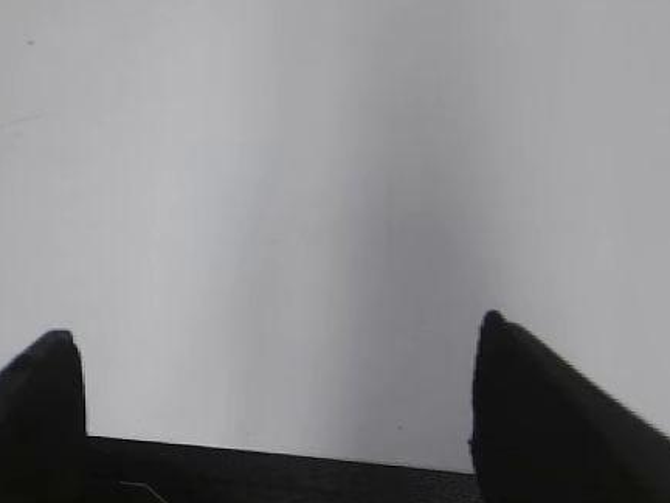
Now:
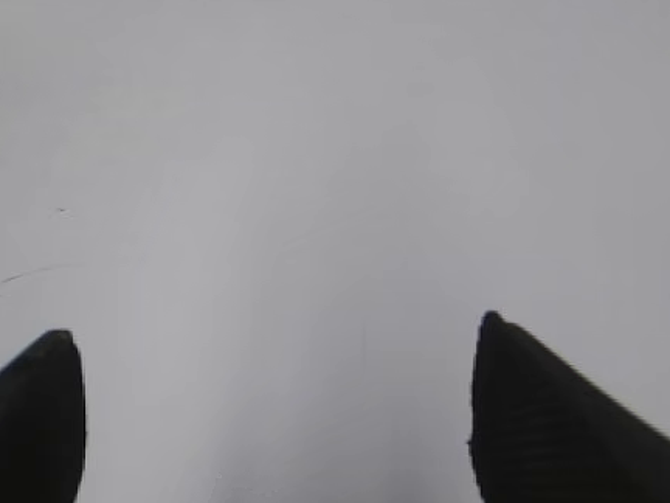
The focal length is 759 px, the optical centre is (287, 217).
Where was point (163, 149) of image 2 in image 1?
out of view
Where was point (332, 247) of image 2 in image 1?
[358, 79]
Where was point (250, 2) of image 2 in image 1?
out of view
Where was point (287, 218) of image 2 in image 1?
[304, 41]
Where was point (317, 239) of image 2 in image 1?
[340, 69]
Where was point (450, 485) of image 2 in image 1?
hidden
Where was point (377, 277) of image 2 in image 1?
[412, 116]
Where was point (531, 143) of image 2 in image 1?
out of view
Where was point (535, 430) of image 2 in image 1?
on the gripper
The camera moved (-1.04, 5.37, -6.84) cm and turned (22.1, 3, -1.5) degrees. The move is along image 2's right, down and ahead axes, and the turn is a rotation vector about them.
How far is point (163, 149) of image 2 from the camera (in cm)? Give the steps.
Same point in image 1: out of view, so can't triangulate
Depth by eye ≈ 42.8 cm
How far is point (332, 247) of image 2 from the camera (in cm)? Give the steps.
Same point in image 1: (358, 79)
Lens distortion: small
With the camera's turn undone = (358, 79) rotated by (-22.1, -3, 1.5) degrees = (318, 377)
Disparity in y = 377 - 247 = 130 px
Pixels from centre = 377 - 217 = 160 px
Depth = (focal length · move down - pixels from centre · move ahead) / disparity = (759 · 5.37 - 160 · (-6.84)) / 130 = (4075.83 - (-1094.4)) / 130 = 5170.23 / 130 = 39.8 cm
